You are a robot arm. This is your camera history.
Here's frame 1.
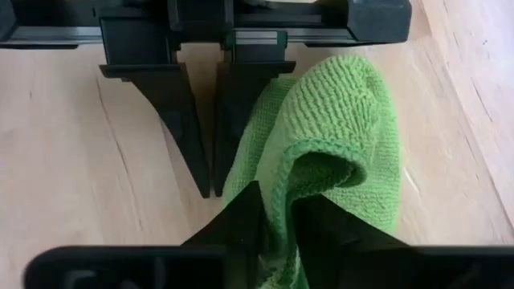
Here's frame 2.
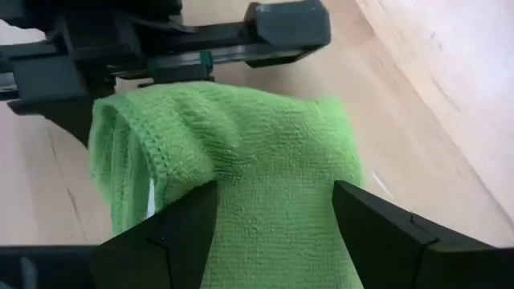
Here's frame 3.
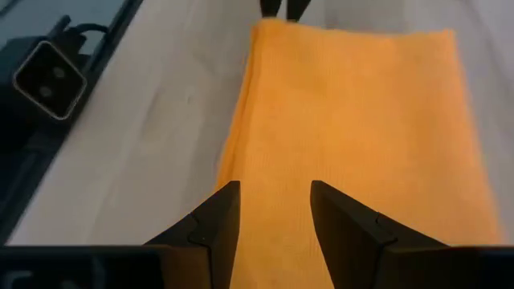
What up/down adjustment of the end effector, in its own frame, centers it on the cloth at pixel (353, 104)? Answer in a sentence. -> In end-effector coordinates, the vertical delta from the gripper's pointing axis to the cloth at pixel (353, 104) is 1.8 centimeters up.
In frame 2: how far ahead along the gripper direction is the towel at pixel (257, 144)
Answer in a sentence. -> Looking down the gripper's axis, the fingertips are behind the towel at pixel (257, 144) by 0.5 centimeters.
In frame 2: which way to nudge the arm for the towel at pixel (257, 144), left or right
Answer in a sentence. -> Relative to my fingers, the towel at pixel (257, 144) is on my left.
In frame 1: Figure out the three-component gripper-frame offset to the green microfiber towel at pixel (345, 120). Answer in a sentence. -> The gripper-frame move from the fingertips to the green microfiber towel at pixel (345, 120) is 1.9 centimeters right, 3.3 centimeters up and 1.3 centimeters back.
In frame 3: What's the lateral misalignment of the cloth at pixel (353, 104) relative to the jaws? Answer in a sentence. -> For the fingers to line up with the cloth at pixel (353, 104), the hand should shift 5.8 centimeters right.
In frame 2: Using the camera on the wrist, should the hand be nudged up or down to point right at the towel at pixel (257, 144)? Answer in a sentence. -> To point right at the towel at pixel (257, 144), the image-frame shift for the gripper is up.
